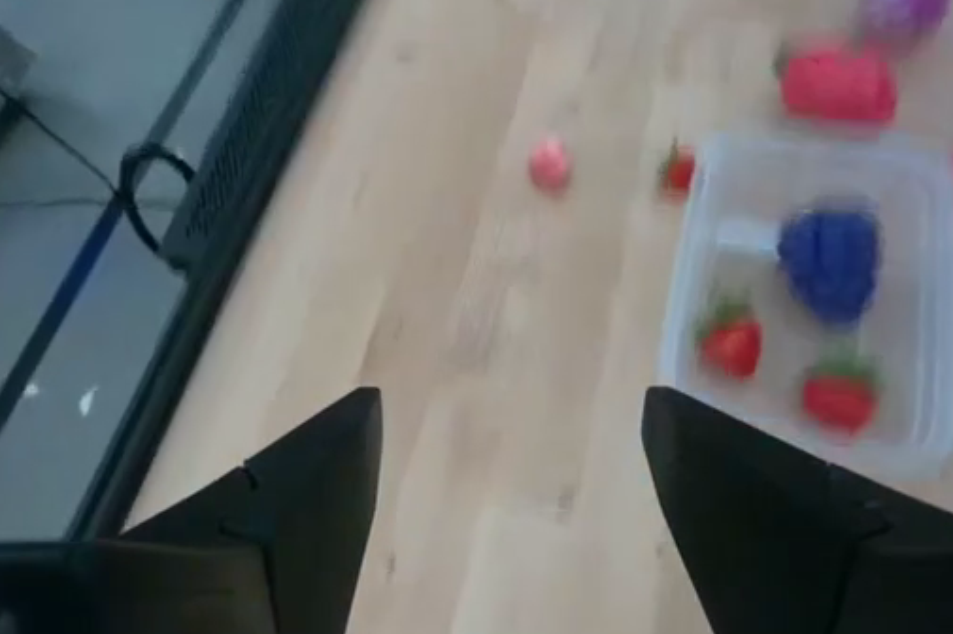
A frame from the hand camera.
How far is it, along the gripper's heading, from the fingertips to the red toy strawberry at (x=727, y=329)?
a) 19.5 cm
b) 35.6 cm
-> a) 19.5 cm
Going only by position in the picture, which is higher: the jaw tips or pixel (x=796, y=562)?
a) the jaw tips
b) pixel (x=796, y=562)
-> a) the jaw tips
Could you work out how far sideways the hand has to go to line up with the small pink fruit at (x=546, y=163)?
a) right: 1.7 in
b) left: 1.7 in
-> a) right: 1.7 in
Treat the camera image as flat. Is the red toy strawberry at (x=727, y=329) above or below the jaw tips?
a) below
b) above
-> b) above
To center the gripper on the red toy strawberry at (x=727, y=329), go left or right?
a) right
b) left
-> a) right
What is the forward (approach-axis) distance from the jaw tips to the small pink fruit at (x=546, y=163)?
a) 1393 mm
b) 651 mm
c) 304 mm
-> c) 304 mm
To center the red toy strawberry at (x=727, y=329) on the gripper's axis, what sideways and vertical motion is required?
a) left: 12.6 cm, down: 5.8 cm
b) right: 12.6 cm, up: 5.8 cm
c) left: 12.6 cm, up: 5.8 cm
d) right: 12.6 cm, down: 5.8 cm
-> d) right: 12.6 cm, down: 5.8 cm
